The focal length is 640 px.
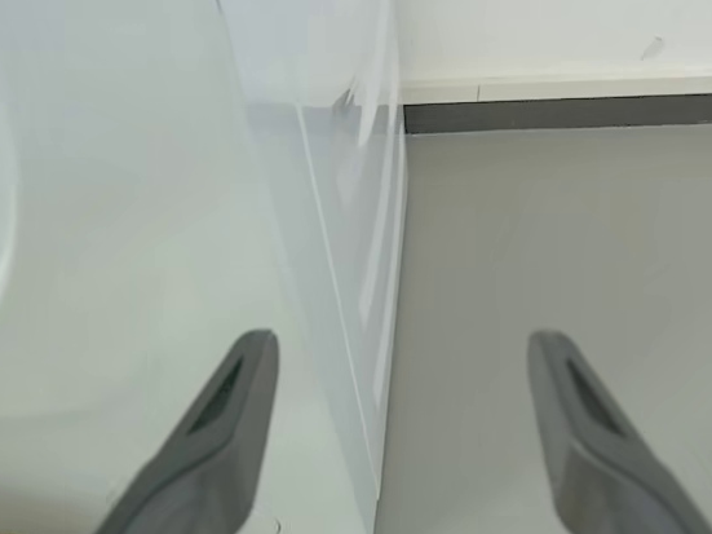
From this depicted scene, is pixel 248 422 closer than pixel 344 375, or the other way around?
pixel 248 422

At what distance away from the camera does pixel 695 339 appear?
0.599m

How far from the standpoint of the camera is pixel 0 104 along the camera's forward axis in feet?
0.679

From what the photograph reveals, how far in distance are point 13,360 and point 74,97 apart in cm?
16.3

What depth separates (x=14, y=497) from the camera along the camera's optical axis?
43.8 centimetres

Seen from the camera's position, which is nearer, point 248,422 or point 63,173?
point 248,422

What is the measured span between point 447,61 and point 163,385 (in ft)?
2.144

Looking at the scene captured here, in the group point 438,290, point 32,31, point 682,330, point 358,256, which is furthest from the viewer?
point 438,290

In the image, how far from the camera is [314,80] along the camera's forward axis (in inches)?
11.70

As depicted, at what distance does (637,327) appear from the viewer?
0.619m

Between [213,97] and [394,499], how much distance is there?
41.5 cm

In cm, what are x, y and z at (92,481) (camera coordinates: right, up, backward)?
(-17.0, -13.8, -40.7)

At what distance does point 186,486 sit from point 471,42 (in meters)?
0.818

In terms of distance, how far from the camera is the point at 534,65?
2.686ft

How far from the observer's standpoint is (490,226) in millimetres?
755

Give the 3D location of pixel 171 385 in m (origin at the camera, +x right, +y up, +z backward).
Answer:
(-0.091, -0.059, -0.315)

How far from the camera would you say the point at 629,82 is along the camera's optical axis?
793mm

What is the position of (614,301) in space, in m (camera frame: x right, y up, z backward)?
(0.269, -0.036, -0.645)

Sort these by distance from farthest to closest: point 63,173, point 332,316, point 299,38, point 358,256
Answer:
point 358,256
point 332,316
point 299,38
point 63,173

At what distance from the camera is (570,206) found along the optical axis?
76.2 cm

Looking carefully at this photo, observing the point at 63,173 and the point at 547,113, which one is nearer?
the point at 63,173

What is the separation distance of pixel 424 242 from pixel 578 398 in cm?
66.6

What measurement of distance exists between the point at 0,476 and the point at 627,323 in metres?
0.554
